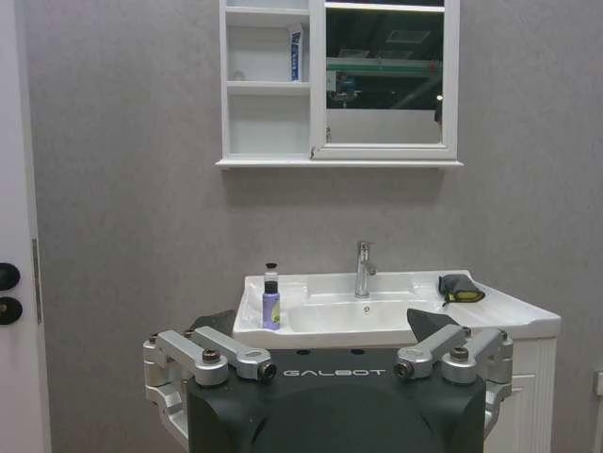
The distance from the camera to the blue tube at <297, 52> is 120.9 centimetres.
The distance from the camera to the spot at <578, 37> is 130.0 centimetres.
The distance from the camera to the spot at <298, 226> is 129.7 centimetres.
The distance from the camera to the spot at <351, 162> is 117.4 centimetres.
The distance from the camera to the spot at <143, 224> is 125.7 centimetres.
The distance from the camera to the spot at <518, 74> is 129.6 centimetres.
